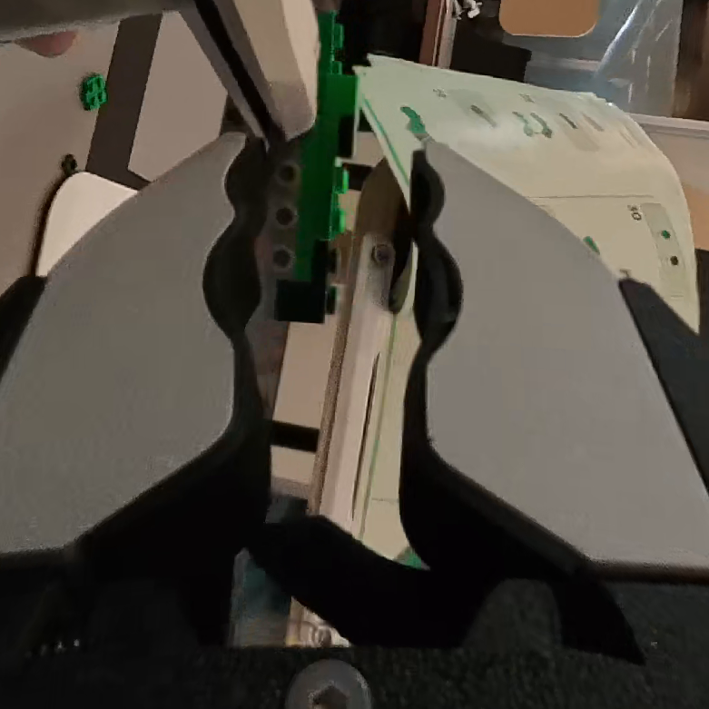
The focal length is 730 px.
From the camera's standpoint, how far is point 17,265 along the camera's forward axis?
13.67 inches

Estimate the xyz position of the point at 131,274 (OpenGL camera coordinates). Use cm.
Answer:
(-2.9, 1.1, -9.3)

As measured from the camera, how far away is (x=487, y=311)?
0.295 feet

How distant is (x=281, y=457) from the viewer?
13.712 ft

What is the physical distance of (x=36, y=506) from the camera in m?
0.070

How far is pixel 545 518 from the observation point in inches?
2.78

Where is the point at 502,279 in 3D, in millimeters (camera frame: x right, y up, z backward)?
(19, 11, -94)

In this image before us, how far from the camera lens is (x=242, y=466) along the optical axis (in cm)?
7.4

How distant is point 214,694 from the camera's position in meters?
0.056

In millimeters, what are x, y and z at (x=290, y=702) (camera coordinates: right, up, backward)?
(-4, -23, -56)

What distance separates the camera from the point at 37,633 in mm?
63

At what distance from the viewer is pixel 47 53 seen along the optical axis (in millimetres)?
149
